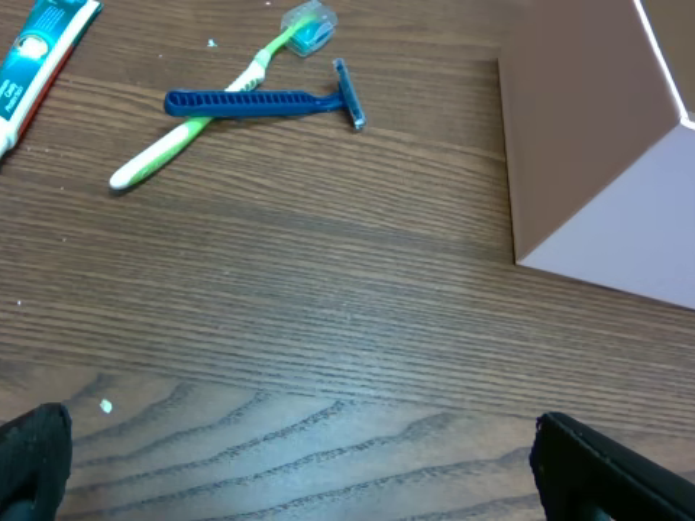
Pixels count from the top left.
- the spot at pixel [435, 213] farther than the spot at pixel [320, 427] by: 7.5cm
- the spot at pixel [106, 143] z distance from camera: 22.7cm
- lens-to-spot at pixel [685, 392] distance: 24.4cm
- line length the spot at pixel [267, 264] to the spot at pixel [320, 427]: 7.6cm
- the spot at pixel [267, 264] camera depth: 21.7cm
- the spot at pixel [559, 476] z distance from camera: 8.9cm
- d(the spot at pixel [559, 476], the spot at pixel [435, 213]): 18.4cm
